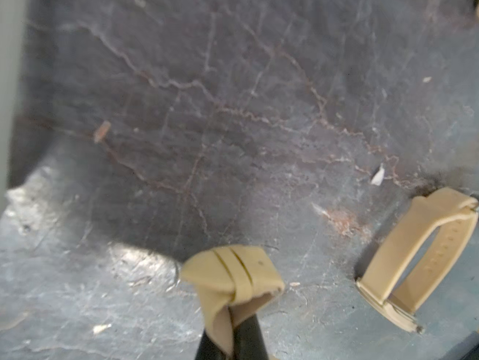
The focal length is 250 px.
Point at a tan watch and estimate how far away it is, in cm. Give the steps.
Position in the image: (446, 210)
Opposite edges: (384, 315), (449, 188)
Size in pixels = √((449 − 384)² + (315 − 188)²) = 143 px
Physical size ≈ 7.1 cm
Depth = focal length × physical size / size in pixels = 250 × 7.1 / 143 = 12.4 cm
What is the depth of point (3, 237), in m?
0.068
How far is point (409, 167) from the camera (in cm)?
12.1
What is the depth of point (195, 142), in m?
0.076
